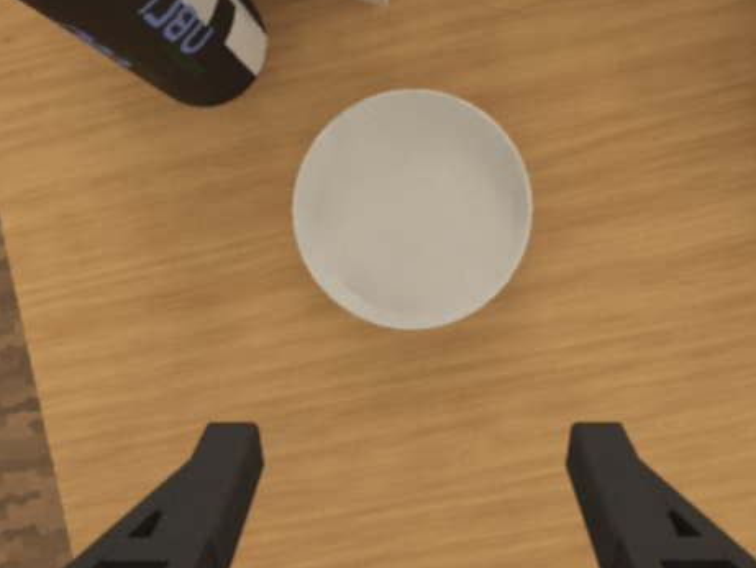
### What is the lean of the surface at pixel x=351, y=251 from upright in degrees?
90

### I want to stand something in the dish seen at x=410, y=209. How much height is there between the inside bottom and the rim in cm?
1.3

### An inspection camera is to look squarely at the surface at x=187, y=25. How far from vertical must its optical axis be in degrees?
90

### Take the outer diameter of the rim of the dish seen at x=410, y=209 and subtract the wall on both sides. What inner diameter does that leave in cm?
9.1

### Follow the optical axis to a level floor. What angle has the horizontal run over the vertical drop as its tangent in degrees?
7

